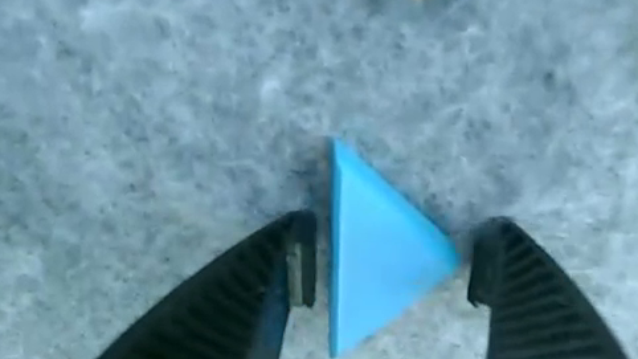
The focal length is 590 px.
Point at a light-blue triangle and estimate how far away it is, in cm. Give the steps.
Location: (393, 255)
Opposite edges: (331, 248), (455, 251)
Size in the image = √((455 - 331)² + (251 - 248)²) = 124 px
Real size ≈ 2.4 cm
Distance = focal length × real size / size in the image = 590 × 2.4 / 124 = 11.4 cm
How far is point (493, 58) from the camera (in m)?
0.103
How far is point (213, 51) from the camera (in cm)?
10.3
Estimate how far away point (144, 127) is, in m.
0.109
